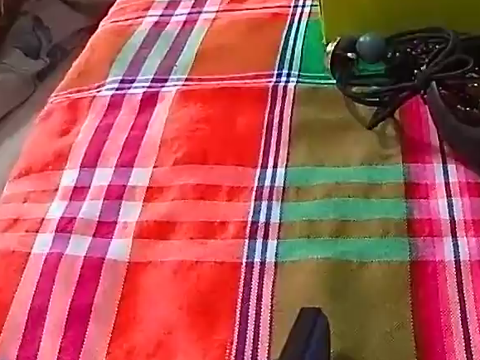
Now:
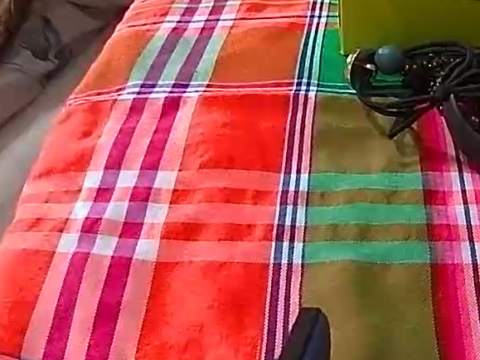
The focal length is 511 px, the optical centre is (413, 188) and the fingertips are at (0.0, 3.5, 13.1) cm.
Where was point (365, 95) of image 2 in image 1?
[346, 84]
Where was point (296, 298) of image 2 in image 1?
[268, 298]
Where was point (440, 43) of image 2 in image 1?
[425, 30]
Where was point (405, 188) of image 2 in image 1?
[385, 181]
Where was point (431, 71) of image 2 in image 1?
[415, 59]
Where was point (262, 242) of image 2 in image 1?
[235, 240]
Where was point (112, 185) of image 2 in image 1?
[87, 183]
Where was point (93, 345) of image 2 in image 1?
[64, 348]
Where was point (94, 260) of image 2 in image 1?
[67, 261]
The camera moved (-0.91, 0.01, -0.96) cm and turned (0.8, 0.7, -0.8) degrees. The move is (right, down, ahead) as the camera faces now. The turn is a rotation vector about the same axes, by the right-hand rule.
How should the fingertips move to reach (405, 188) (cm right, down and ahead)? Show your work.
Same point in image 1: (385, 181)
Lens distortion: small
Corrected for the turn = (385, 181) rotated by (-0.8, -0.7, 0.8) degrees = (379, 188)
Disparity in x = 379 − 405 = -26 px
Pixels from centre = 379 − 413 = -34 px
Depth = (focal length × move right − pixels from centre × move ahead) / disparity = (511 × (-0.91) − (-34) × (-0.96)) / (-26) = (-465.01 − 32.64) / (-26) = -497.65 / (-26) = 19.1 cm
Right of the camera = (x − centre x) × depth / focal length = (405 − 413) × 19.1 / 511 = -0.3 cm
Down from the camera = (y − centre y) × depth / focal length = (188 − 188) × 19.1 / 511 = 0.0 cm
Offset = (right, down, depth) − fingertips = (-0.3, 0.0, 19.1) − (0.0, 3.5, 13.1) = (-0.3, -3.5, 6.0) cm
Is that point where the fingertips would close? no
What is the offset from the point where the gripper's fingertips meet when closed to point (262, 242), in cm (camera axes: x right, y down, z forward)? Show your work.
Same point in image 1: (235, 240)
Lens distortion: too large to triangulate
Depth by eye ≈ 16.7 cm
Right of the camera ≈ -5.1 cm
Down from the camera ≈ 1.8 cm
Offset = (right, down, depth) − fingertips = (-5.1, 1.8, 16.7) − (0.0, 3.5, 13.1) = (-5.1, -1.7, 3.6) cm
Is that point where the fingertips would close? no
